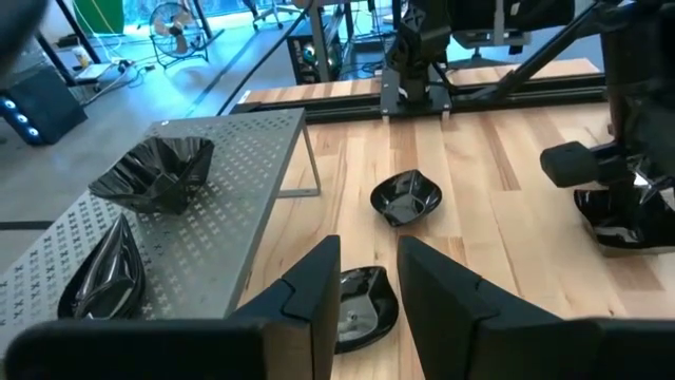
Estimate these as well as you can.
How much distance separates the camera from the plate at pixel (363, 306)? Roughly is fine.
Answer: 14 inches.
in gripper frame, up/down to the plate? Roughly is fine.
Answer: 7 inches down.
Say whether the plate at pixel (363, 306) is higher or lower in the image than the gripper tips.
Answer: Lower.
